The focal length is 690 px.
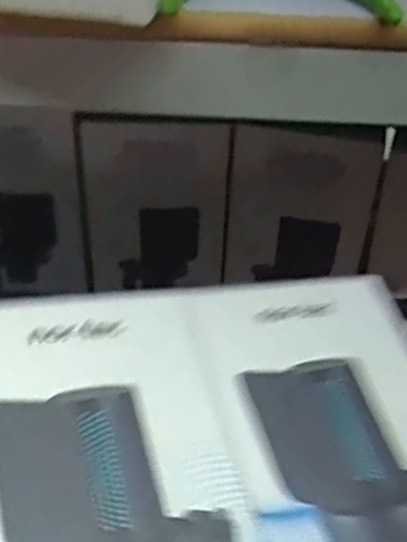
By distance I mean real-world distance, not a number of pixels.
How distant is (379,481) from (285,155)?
0.964 ft

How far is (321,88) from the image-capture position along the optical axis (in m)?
0.372

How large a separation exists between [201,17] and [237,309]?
0.152m

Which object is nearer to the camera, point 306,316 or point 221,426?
point 221,426

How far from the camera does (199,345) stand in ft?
1.095

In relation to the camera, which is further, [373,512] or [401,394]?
[401,394]

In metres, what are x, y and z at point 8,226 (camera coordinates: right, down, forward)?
(-0.168, -0.038, 0.604)

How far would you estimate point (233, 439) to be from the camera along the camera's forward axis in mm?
306

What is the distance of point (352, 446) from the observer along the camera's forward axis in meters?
0.314

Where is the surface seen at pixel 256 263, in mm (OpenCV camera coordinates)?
(46, -6, 602)

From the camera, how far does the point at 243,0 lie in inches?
16.35

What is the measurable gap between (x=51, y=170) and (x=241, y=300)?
0.266 meters

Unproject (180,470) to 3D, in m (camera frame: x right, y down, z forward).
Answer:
(-0.010, 0.085, 0.289)

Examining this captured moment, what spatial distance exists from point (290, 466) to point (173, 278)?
33.2 centimetres

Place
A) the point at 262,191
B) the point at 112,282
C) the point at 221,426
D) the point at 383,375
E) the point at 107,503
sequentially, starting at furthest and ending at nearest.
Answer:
the point at 112,282 → the point at 262,191 → the point at 383,375 → the point at 221,426 → the point at 107,503

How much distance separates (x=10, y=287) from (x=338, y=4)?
0.390 m

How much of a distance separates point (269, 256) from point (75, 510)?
362 mm

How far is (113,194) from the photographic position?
57.1 centimetres

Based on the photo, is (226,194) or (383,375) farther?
(226,194)

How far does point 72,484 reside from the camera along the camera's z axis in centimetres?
27.3

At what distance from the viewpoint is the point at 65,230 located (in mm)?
600

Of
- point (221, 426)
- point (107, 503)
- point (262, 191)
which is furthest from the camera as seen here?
point (262, 191)

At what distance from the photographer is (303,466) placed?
30.1cm
